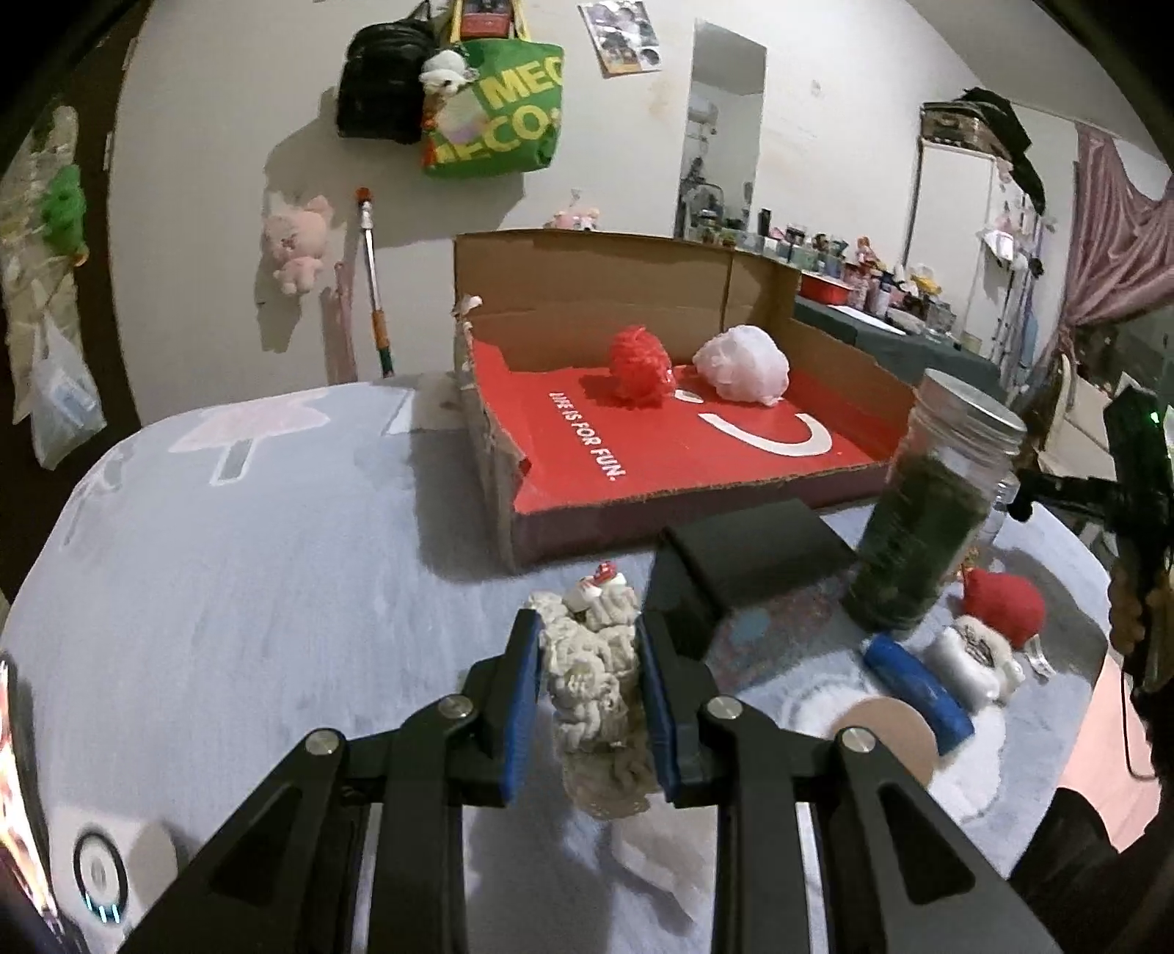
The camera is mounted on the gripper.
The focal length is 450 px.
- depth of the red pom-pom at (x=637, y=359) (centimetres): 33.7
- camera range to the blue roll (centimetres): 15.7
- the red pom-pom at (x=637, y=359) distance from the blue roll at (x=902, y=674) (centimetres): 28.2
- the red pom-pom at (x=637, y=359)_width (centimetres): 4.7
